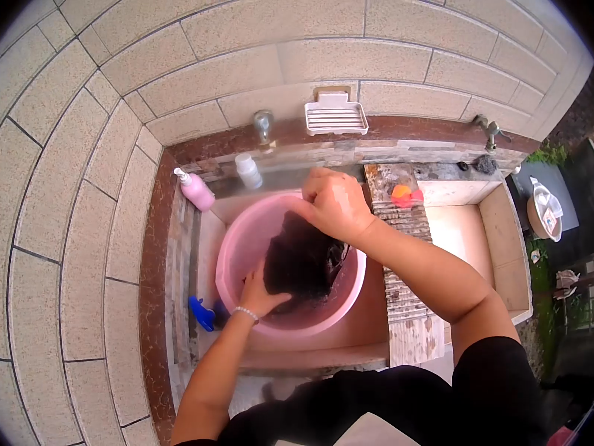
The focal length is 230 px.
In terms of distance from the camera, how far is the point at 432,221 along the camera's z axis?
0.987m

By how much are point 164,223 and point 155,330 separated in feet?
0.874

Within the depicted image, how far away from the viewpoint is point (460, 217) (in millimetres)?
904

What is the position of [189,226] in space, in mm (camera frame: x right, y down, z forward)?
(-329, 9, 646)

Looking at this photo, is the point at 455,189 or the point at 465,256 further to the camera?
the point at 465,256

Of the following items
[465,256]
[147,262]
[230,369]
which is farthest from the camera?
[465,256]

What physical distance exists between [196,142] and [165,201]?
17.4 centimetres

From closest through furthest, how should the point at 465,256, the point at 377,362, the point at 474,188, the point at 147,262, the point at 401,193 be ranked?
the point at 147,262 → the point at 377,362 → the point at 401,193 → the point at 474,188 → the point at 465,256

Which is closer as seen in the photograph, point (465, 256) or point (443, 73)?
point (443, 73)

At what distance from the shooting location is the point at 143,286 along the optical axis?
1.316 feet

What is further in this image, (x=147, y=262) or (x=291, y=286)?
(x=291, y=286)

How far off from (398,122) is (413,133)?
2.78 inches

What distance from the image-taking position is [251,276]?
515 millimetres

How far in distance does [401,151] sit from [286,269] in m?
0.482

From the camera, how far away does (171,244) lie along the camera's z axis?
541mm

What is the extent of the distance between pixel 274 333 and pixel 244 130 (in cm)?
55.8

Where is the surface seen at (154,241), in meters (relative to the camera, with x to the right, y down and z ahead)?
(-0.338, 0.041, 0.467)

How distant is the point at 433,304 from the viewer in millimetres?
259

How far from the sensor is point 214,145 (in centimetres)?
55.9

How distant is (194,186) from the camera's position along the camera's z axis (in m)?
0.579

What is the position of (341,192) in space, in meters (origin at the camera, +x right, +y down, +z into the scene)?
(0.055, -0.038, 0.280)

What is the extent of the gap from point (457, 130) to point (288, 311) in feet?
2.323

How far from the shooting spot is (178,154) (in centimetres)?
56.2
